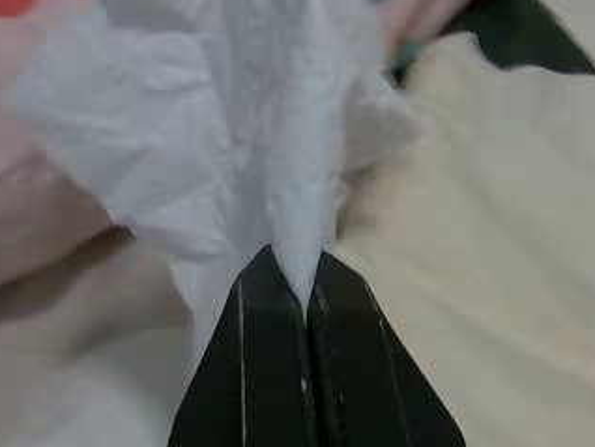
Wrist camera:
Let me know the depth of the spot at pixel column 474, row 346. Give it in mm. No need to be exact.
From the lens, the spot at pixel column 474, row 346 is about 229 millimetres away.

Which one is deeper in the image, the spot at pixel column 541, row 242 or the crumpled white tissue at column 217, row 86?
Of the crumpled white tissue at column 217, row 86 and the spot at pixel column 541, row 242, the one farther from the camera is the spot at pixel column 541, row 242.

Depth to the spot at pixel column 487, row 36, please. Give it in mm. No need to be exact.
The spot at pixel column 487, row 36 appears at a camera distance of 325 millimetres.

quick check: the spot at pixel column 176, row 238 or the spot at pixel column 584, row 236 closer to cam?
Between the spot at pixel column 584, row 236 and the spot at pixel column 176, row 238, the nearer to the camera turns out to be the spot at pixel column 176, row 238.

